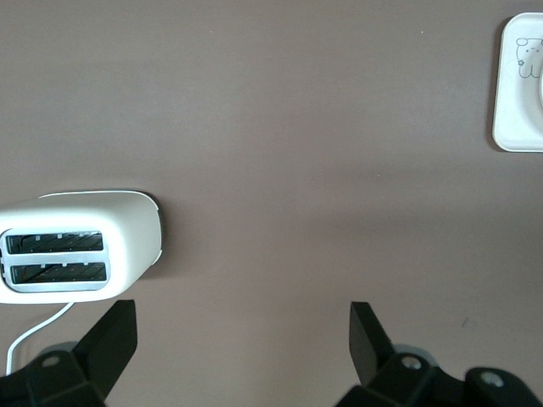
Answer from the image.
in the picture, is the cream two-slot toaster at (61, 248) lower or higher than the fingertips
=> Higher.
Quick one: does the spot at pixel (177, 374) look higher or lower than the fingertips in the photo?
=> Lower.
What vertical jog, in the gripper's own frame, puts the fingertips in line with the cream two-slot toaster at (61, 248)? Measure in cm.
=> 5.7 cm down.
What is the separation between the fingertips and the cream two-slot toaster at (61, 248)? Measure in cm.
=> Around 44.6 cm.
